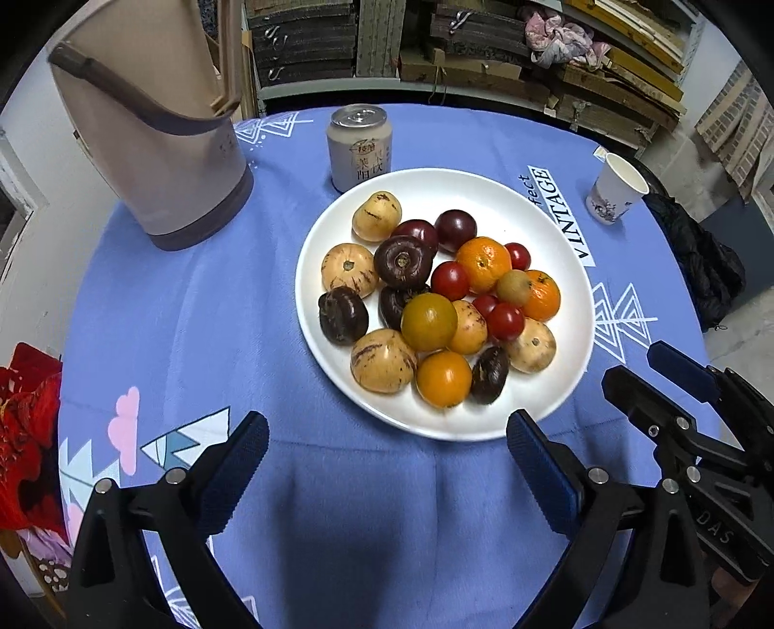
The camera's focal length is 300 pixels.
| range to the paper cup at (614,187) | 25.6 cm |
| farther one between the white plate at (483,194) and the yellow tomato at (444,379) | the white plate |
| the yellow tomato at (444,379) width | 3.7 cm |
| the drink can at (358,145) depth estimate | 23.3 cm |
